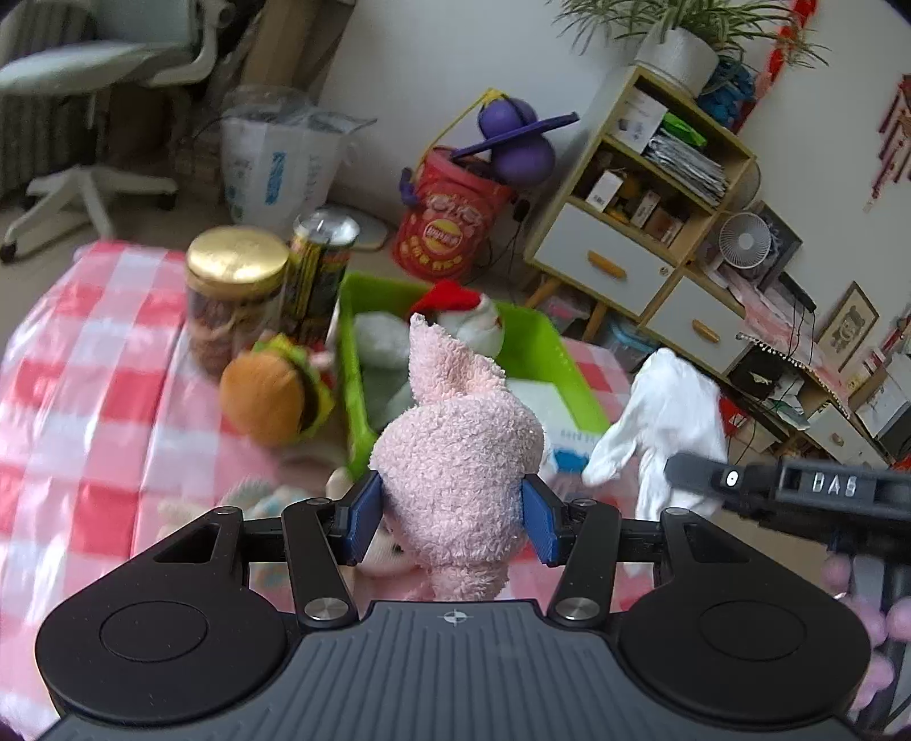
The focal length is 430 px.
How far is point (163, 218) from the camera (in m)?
0.92
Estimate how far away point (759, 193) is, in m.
1.04
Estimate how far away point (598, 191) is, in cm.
96.2
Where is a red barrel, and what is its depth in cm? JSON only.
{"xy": [438, 240], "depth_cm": 112.0}
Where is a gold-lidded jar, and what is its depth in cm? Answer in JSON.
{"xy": [235, 266], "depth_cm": 27.5}
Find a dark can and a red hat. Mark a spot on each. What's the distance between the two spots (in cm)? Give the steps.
Dark can: pixel (324, 237), depth ≈ 30.9 cm
Red hat: pixel (447, 297), depth ≈ 40.1 cm
Gap in the image plane ≈ 10.1 cm
Depth gap = 40.1 − 30.9 = 9.2 cm
Distance = √(gap in the image plane² + depth gap²) = √(10.1² + 9.2²) = 13.7 cm
